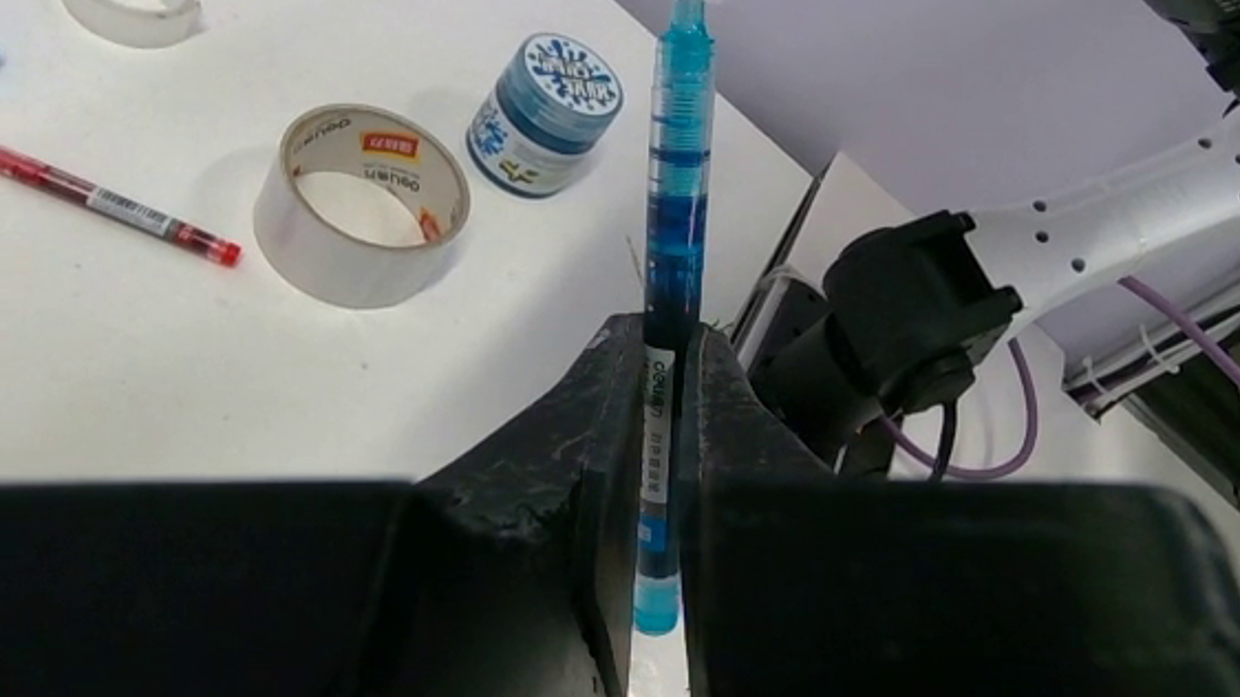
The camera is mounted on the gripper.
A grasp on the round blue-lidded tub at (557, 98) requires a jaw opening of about 5.9 cm.
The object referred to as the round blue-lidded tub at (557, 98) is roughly 9.1 cm long.
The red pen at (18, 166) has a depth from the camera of 33.2 cm.
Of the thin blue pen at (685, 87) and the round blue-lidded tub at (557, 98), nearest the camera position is the thin blue pen.
